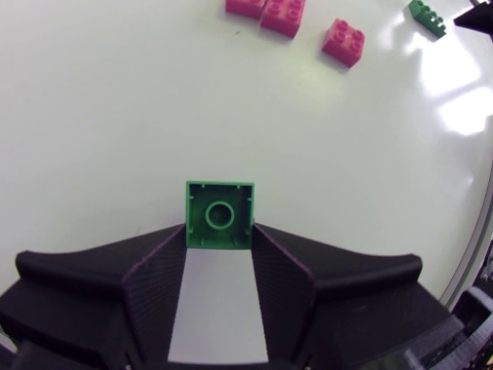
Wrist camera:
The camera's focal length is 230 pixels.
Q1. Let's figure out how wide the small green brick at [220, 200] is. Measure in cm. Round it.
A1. 3

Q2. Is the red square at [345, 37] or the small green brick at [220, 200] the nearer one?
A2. small green brick

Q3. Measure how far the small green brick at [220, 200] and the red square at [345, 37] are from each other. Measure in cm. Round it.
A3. 16

